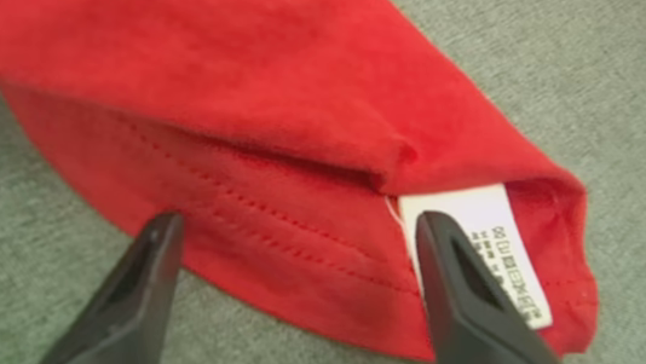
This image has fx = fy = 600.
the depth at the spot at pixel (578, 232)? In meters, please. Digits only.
0.132
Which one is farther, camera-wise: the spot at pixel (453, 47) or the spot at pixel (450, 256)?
spot at pixel (453, 47)
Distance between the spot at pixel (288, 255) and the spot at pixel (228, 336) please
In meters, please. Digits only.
0.018
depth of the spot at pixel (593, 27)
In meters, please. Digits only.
0.190
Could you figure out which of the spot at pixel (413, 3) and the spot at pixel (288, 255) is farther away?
spot at pixel (413, 3)
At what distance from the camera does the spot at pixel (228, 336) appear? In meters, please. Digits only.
0.102
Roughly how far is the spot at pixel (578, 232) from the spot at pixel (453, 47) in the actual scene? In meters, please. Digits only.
0.058
